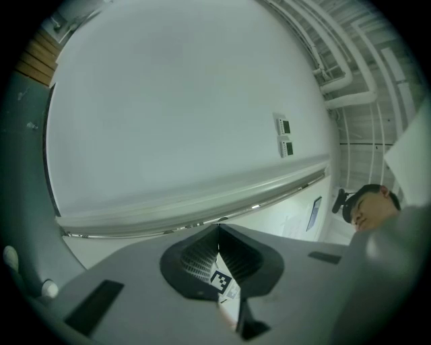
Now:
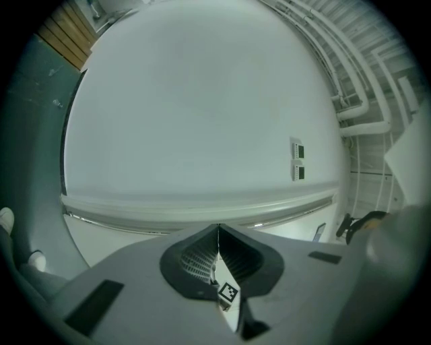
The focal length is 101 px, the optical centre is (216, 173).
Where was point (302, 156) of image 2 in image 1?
[288, 131]
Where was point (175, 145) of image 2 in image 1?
[155, 141]
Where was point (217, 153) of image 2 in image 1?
[200, 141]
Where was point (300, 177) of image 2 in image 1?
[289, 153]
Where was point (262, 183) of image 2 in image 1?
[251, 164]
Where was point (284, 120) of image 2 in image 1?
[265, 98]
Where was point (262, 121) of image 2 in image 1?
[242, 101]
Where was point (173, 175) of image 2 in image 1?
[158, 171]
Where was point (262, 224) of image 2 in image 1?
[258, 205]
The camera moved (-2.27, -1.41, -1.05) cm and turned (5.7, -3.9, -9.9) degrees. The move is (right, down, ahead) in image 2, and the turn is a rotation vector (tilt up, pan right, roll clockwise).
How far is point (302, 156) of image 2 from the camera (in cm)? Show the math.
Match in image 1: (288, 131)
Lens distortion: too large to triangulate
Depth by eye ≈ 46.3 cm
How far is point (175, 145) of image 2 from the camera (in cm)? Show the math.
Match in image 1: (155, 141)
Lens distortion: too large to triangulate
Depth by eye ≈ 35.3 cm
